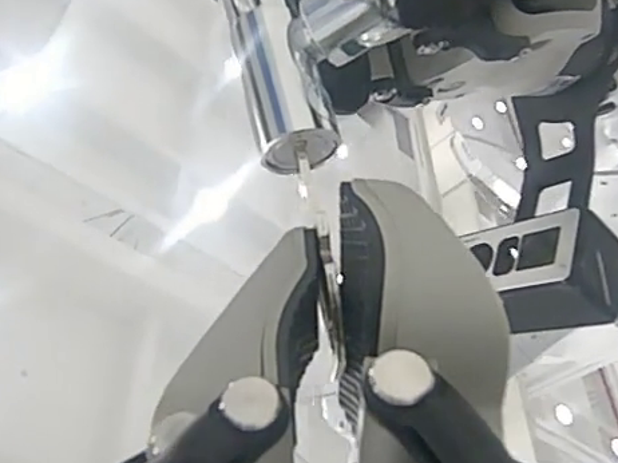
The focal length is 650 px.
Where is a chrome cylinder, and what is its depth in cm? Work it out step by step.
Position in the image: (289, 110)
Endpoints: (243, 78), (315, 58)
Apparent span = √((315 − 243)² + (78 − 58)²) = 75 px
True span ≈ 1.8 cm
Distance from the camera = focal length × true span / apparent span = 650 × 1.8 / 75 = 15.6 cm
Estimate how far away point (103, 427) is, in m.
3.70
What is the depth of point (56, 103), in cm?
440.8
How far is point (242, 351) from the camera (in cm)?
9.9
